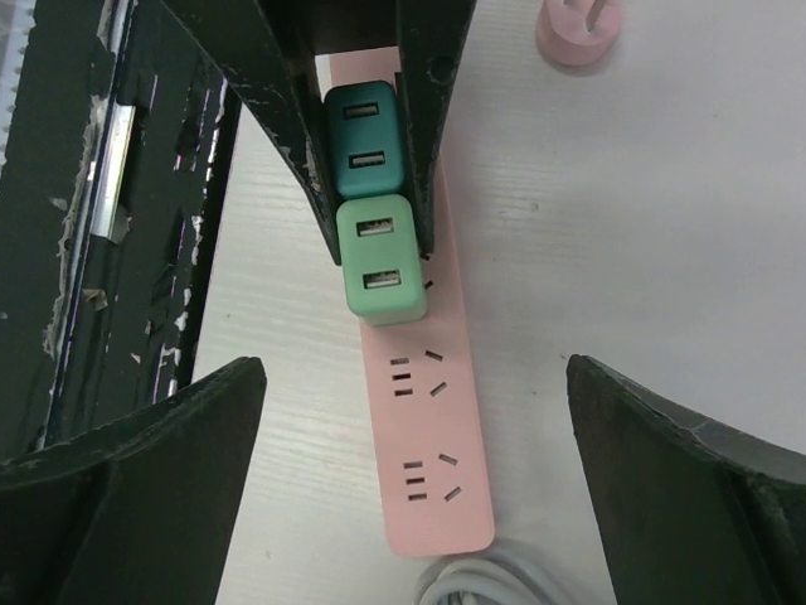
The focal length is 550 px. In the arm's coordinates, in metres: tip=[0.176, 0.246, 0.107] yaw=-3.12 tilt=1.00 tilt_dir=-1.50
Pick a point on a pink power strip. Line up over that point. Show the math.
Pink power strip: pixel (418, 358)
Going straight down, the gripper lands at: (428, 365)
Error right in the image ~ -0.004 m
Error up in the image ~ 0.003 m
Image right, in the arm's axes = (cos(yaw), sin(yaw)) = (cos(-3.12), sin(-3.12)) = (-1.000, -0.022)
Image up, in the arm's axes = (-sin(yaw), cos(yaw)) = (0.022, -1.000)
Move = error right * image right + error up * image up = -0.004 * (-1.000, -0.022) + 0.003 * (0.022, -1.000) = (0.004, -0.003) m
Goal = tip + move = (0.176, 0.246) + (0.004, -0.003) = (0.180, 0.243) m
Length of the move = sqrt(0.004**2 + (-0.003)**2) = 0.005 m
Lined up to begin with (within 0.02 m)? 0.005 < 0.02, so yes
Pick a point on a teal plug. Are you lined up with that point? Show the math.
Teal plug: pixel (359, 103)
Going straight down, the gripper lands at: (428, 365)
Error right in the image ~ -0.021 m
Error up in the image ~ 0.089 m
Image right, in the arm's axes = (cos(yaw), sin(yaw)) = (cos(-3.12), sin(-3.12)) = (-1.000, -0.022)
Image up, in the arm's axes = (-sin(yaw), cos(yaw)) = (0.022, -1.000)
Move = error right * image right + error up * image up = -0.021 * (-1.000, -0.022) + 0.089 * (0.022, -1.000) = (0.023, -0.089) m
Goal = tip + move = (0.176, 0.246) + (0.023, -0.089) = (0.199, 0.157) m
Length of the move = sqrt(0.023**2 + (-0.089)**2) = 0.092 m
Lined up (within 0.02 m)? 0.092 >= 0.02, so no
